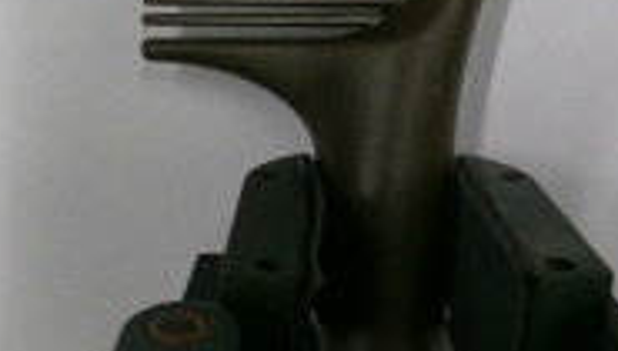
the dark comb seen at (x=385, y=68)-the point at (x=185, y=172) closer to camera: the dark comb seen at (x=385, y=68)
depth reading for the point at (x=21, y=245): 4.9 inches
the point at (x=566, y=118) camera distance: 4.1 inches
